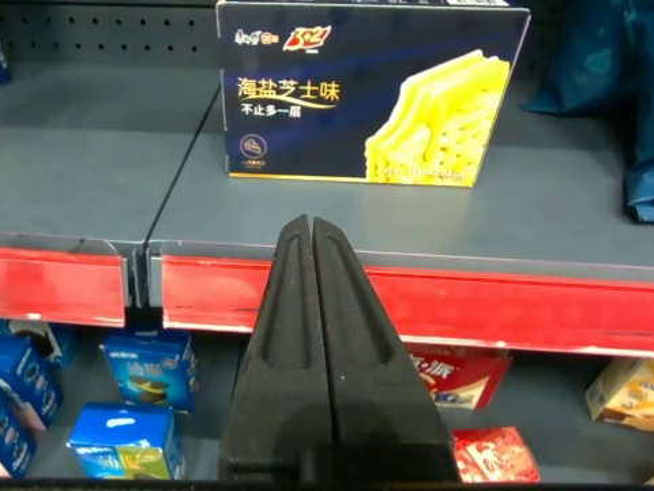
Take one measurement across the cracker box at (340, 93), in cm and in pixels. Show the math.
Real span ≈ 16.3 cm
Opposite edges: (222, 93), (503, 93)
Span in pixels = 503 - 222 = 281 px
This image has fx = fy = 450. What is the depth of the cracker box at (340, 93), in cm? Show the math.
Depth = focal length · real span / span in pixels = 450 · 16.3 / 281 = 26.1 cm
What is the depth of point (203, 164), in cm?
31.5
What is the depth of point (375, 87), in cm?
25.8
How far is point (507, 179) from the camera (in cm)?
30.1
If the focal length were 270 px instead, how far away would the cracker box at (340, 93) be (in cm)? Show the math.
Depth = focal length · real span / span in pixels = 270 · 16.3 / 281 = 15.7 cm
